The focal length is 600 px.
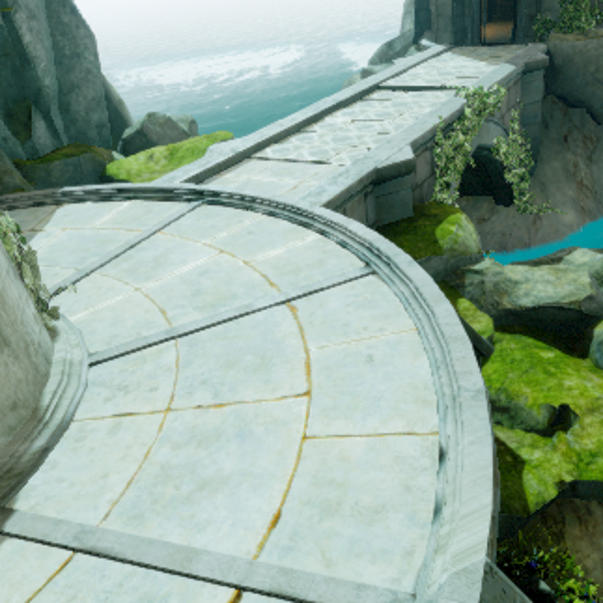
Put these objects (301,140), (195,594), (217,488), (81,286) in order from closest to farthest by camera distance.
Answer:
(195,594)
(217,488)
(81,286)
(301,140)

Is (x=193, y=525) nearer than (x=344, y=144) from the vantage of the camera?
Yes

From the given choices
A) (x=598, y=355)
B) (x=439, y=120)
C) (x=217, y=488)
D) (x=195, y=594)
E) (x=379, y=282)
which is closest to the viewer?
(x=195, y=594)

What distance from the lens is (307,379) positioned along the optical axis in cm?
619

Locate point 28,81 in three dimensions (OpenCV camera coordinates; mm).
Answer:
(-5933, -4769, 14944)

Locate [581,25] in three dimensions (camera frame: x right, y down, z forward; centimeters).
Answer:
(924, -892, 1981)

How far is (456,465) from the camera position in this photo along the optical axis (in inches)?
182

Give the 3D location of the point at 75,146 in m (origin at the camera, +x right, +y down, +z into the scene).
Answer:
(-5.19, -3.52, 15.45)

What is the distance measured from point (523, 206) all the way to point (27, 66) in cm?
1394

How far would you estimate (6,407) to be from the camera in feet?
19.3

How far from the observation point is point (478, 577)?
3.62 metres

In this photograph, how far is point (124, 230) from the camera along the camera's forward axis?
10.9m

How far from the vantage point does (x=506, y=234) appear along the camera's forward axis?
1892 centimetres

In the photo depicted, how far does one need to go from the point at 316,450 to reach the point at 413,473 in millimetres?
922

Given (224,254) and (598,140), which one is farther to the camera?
(598,140)

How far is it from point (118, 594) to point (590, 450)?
6.71m

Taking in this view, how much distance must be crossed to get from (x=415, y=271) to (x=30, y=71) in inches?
448

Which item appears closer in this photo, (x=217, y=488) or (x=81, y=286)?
(x=217, y=488)

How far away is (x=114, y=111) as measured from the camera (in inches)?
812

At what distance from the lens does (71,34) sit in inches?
655

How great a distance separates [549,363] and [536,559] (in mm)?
3528

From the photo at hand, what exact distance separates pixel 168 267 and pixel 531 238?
13.5m

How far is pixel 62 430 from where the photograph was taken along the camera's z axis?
610 cm
